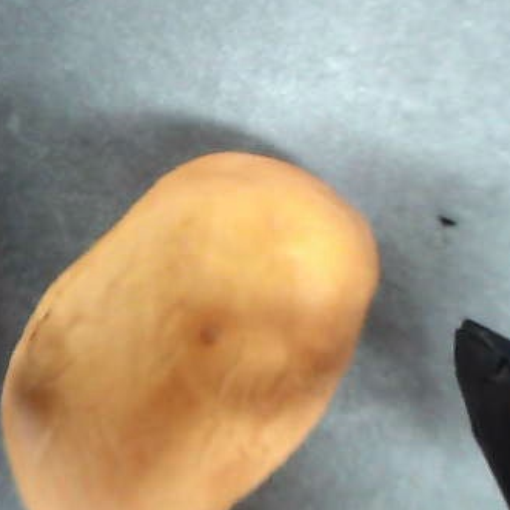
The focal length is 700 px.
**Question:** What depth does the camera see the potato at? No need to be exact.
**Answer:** 12 cm

